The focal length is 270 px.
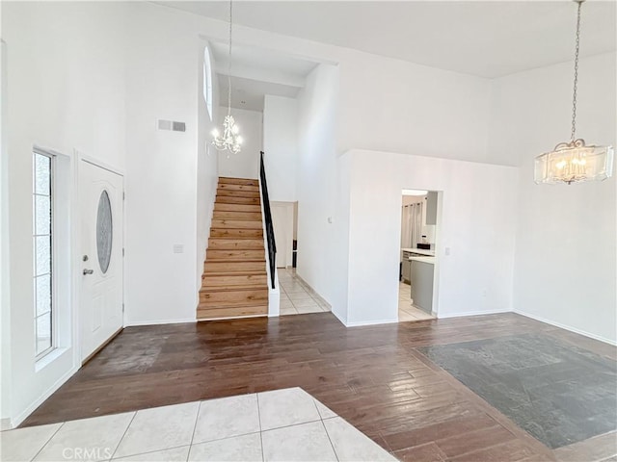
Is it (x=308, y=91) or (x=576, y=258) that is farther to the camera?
(x=308, y=91)

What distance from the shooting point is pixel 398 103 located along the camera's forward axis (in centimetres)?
499

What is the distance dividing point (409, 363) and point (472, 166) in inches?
139

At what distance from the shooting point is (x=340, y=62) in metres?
4.68

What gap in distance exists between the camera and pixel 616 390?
2.74 meters

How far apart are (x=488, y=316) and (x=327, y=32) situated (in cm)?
548

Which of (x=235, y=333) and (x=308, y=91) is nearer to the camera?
(x=235, y=333)

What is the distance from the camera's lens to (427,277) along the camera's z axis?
16.4 ft

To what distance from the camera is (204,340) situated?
11.9ft

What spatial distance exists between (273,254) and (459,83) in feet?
15.9

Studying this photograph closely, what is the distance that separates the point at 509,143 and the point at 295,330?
205 inches

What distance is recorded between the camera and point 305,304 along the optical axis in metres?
5.22

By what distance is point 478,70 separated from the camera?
5.17 m

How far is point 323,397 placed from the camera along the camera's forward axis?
2.48 meters

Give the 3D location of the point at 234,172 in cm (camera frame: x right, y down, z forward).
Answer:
(-246, -194, 916)

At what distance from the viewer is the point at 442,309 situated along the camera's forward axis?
15.5 ft

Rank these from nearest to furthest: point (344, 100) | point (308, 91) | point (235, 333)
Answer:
point (235, 333)
point (344, 100)
point (308, 91)

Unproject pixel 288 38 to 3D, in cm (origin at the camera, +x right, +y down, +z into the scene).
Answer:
(-32, -312, 445)

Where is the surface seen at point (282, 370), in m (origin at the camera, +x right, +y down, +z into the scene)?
(-0.27, 1.49, 2.94)

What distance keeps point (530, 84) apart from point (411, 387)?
5565mm

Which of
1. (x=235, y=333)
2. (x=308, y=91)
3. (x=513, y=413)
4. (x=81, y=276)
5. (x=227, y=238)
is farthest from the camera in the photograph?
(x=308, y=91)

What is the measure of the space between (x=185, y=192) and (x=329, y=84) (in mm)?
3306

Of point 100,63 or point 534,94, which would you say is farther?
point 534,94
